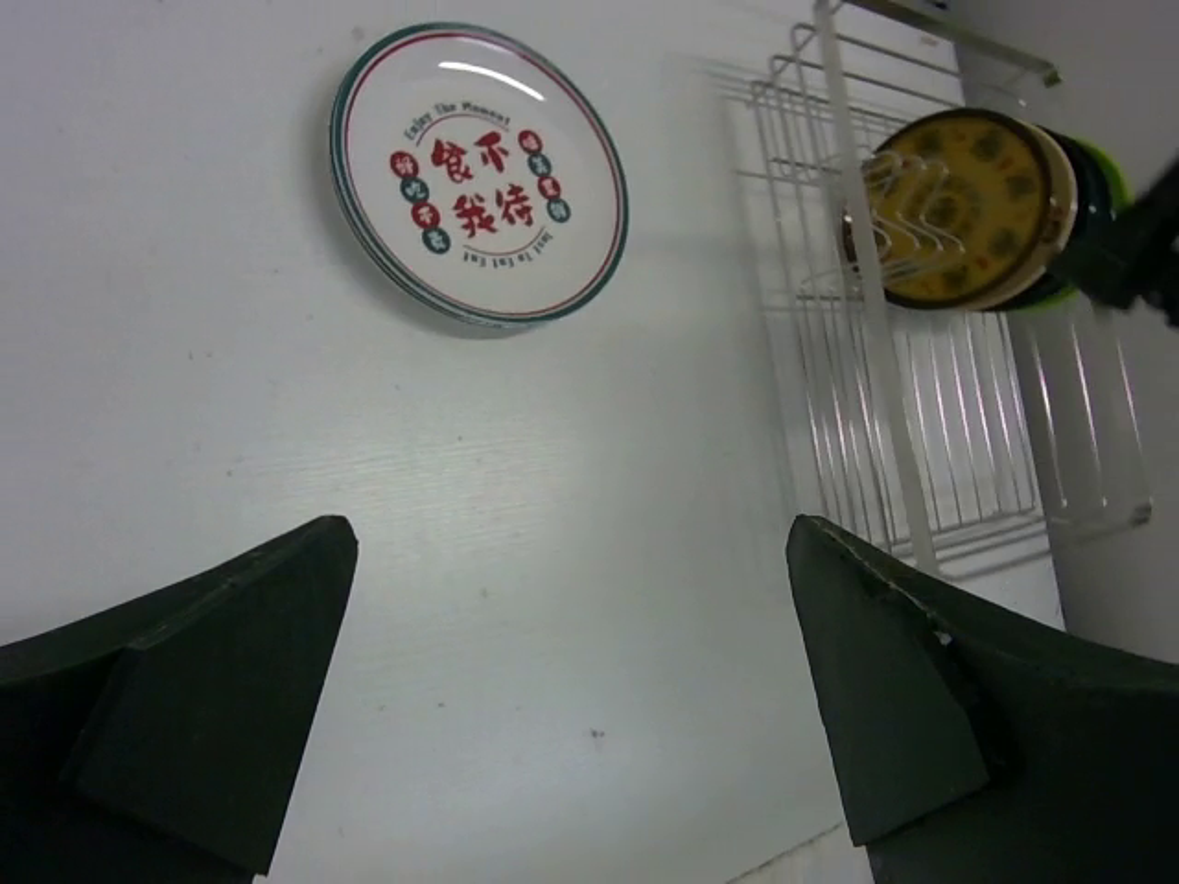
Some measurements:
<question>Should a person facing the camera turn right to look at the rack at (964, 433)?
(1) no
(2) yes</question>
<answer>1</answer>
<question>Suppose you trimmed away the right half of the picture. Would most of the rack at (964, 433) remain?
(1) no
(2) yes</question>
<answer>1</answer>
